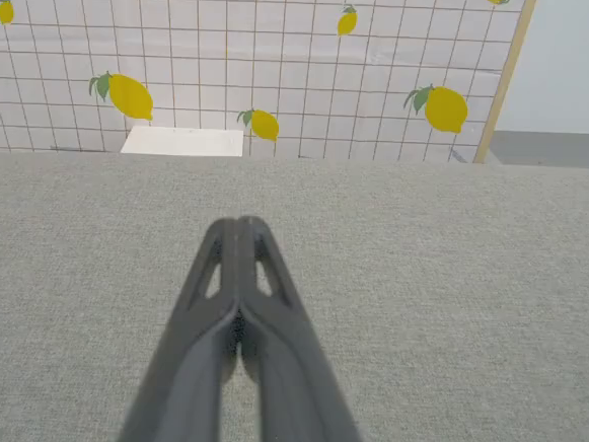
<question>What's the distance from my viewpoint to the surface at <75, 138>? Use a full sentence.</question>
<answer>In this image, the depth of the surface at <75, 138> is roughly 941 mm.</answer>
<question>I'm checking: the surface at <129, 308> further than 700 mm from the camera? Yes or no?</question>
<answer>No</answer>
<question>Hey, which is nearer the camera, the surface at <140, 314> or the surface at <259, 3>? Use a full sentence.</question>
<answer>From the camera's viewpoint, the closer of the surface at <140, 314> and the surface at <259, 3> is the surface at <140, 314>.</answer>
